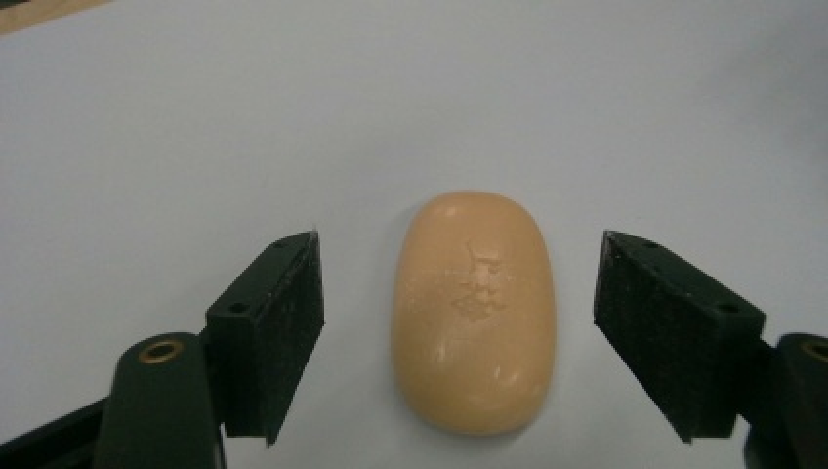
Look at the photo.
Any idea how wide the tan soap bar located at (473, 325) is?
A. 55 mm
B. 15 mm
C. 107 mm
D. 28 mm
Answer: A
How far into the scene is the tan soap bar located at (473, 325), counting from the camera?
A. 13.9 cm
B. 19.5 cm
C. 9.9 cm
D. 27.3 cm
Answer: A
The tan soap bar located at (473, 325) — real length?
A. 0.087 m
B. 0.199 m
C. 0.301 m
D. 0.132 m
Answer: A
